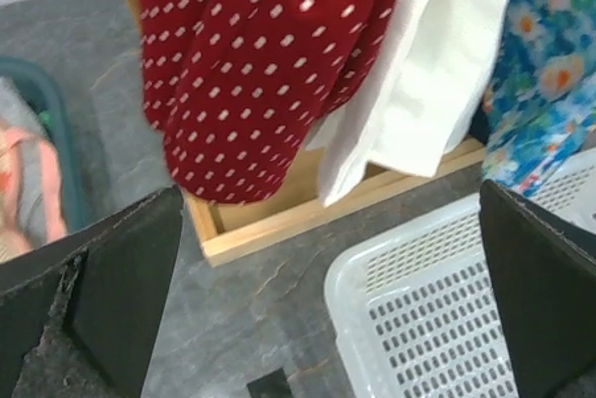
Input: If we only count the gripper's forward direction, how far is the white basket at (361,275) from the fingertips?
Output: 11.5 cm.
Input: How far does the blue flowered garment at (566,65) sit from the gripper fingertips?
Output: 22.9 cm.
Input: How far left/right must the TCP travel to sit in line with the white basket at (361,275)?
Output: 2.5 cm to the right.
